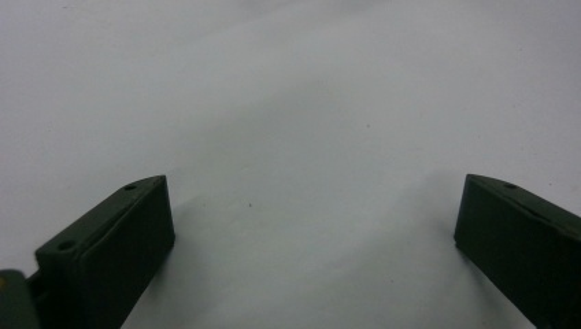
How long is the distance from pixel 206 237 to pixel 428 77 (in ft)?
0.38

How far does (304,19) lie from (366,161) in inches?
3.26

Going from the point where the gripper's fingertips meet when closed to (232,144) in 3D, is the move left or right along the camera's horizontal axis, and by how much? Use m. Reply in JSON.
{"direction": "left", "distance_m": 0.032}

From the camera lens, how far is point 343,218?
0.10m

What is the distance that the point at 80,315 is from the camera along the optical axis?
2.12 inches

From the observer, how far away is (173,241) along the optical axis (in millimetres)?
97

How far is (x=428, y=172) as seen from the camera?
11.1cm

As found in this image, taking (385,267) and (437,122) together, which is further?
(437,122)

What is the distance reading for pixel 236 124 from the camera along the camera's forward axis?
11.9 centimetres

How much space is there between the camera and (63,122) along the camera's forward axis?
11.7cm

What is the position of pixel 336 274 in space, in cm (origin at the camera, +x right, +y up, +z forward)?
(1.4, -3.5, 9.4)

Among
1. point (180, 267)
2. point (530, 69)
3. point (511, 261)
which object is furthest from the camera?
point (530, 69)

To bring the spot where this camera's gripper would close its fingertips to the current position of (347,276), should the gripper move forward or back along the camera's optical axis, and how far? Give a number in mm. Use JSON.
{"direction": "back", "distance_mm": 20}

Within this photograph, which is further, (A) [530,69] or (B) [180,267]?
(A) [530,69]

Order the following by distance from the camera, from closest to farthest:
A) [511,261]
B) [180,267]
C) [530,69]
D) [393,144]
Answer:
[511,261], [180,267], [393,144], [530,69]

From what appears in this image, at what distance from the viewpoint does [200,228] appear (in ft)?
0.33

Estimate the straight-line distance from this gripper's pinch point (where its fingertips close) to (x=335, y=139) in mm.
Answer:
19

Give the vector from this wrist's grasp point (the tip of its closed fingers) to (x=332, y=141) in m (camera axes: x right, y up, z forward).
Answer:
(0.007, 0.016, 0.002)

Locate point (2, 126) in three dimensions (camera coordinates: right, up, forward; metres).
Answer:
(-0.113, 0.015, 0.116)

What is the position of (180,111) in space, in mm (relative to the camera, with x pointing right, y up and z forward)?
(-45, 22, 121)

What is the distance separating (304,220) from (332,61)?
2.98 inches

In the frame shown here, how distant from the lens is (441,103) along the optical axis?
0.12 m

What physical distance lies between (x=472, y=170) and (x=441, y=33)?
0.248ft

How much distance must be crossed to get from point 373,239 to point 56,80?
0.476 ft

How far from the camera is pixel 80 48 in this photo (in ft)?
0.45

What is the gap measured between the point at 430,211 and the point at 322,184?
0.04 meters
